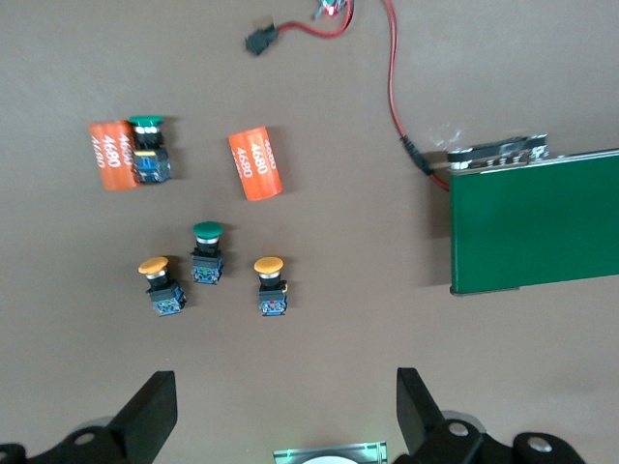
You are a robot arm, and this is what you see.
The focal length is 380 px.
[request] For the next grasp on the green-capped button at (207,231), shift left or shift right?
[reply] left
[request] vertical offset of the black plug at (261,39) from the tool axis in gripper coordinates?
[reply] up: 0.260 metres
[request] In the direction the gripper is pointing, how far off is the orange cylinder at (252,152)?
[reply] around 0.279 metres
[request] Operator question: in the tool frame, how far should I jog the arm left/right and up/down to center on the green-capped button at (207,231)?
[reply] left: 0.125 metres, then up: 0.040 metres
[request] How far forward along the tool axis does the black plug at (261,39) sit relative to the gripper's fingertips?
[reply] around 0.277 metres
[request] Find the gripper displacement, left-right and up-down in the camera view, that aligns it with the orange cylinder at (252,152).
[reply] left: 0.059 metres, then up: 0.135 metres
